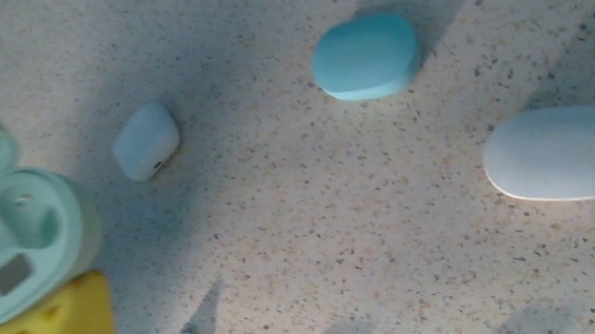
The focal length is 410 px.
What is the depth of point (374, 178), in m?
0.24
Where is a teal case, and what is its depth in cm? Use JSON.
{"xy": [364, 56], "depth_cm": 21.9}
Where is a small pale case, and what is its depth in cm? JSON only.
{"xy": [146, 142], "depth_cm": 30.9}
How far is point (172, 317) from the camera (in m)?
0.32
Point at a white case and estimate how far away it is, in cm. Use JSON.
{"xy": [554, 153], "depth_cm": 17.7}
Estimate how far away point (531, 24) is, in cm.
20.4
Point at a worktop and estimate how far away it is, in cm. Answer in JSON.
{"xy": [320, 235], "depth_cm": 26.0}
